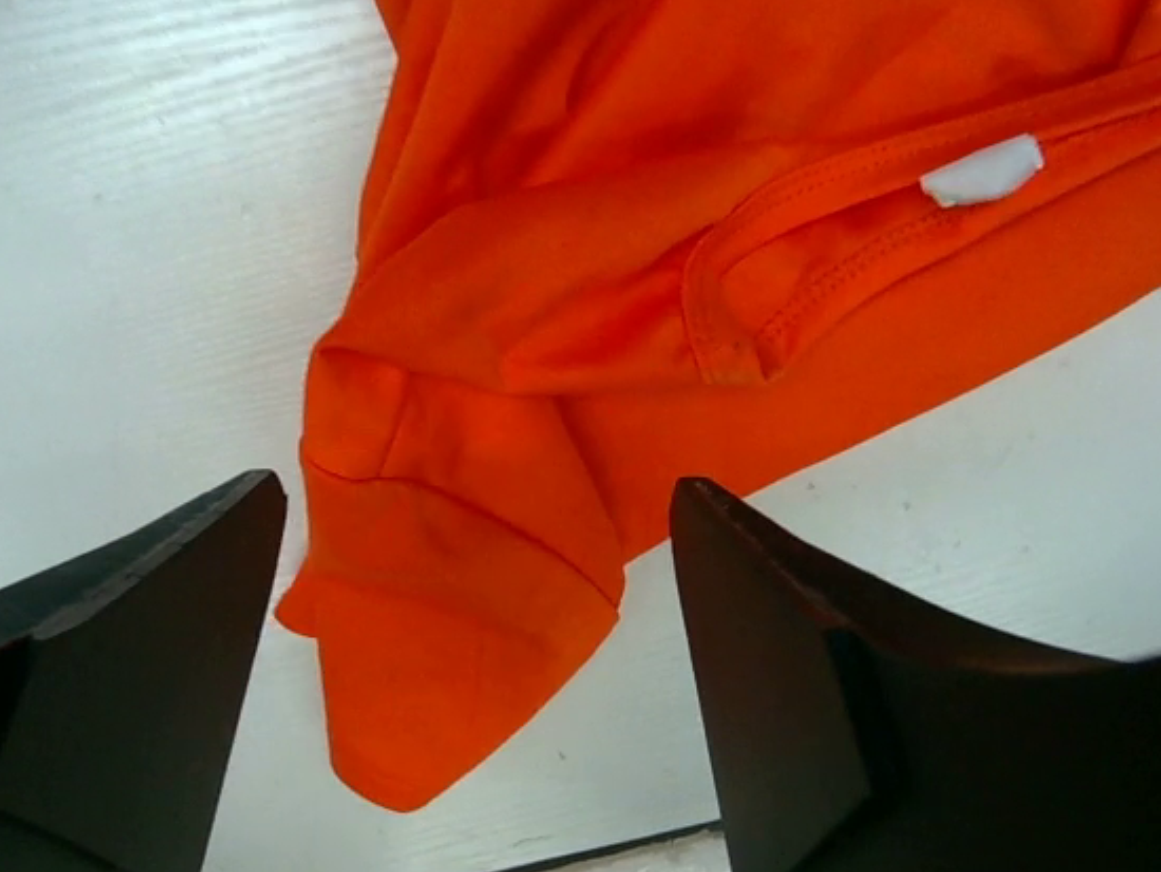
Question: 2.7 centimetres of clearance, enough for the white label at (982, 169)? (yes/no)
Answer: Yes.

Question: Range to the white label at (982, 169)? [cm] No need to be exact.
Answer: 22

